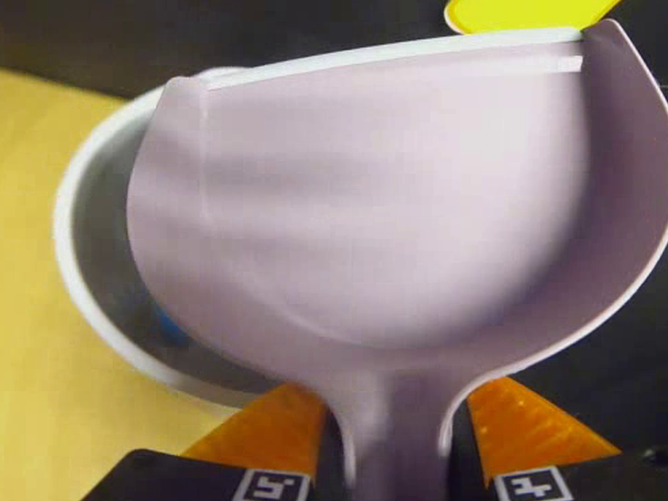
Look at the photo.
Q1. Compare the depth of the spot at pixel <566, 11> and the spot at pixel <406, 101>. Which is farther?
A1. the spot at pixel <566, 11>

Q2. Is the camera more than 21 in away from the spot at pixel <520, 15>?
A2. no

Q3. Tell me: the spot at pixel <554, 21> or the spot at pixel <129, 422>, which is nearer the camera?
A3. the spot at pixel <554, 21>

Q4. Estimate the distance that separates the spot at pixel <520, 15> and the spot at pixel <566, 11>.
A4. 1.6 in

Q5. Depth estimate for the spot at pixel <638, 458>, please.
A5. 2.5 in

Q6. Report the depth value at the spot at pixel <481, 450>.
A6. 3.5 in

